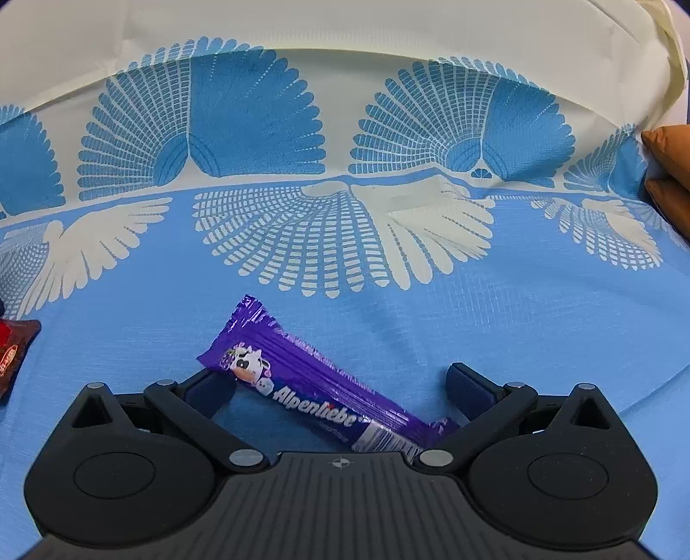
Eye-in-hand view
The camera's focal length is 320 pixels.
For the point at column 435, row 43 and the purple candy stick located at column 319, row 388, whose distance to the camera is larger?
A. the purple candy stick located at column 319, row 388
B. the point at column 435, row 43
B.
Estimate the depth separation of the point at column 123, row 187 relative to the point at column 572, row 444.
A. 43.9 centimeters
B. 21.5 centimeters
B.
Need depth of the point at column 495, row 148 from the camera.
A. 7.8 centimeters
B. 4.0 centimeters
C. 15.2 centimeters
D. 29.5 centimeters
D.
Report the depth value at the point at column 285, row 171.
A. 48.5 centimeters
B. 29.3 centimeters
B.
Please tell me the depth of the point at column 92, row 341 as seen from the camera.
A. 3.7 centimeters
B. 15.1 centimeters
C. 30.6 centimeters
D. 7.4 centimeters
B.
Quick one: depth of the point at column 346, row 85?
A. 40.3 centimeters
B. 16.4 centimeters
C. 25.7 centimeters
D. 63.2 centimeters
C.
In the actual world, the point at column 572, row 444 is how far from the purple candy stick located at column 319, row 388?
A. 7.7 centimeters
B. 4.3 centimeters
A.
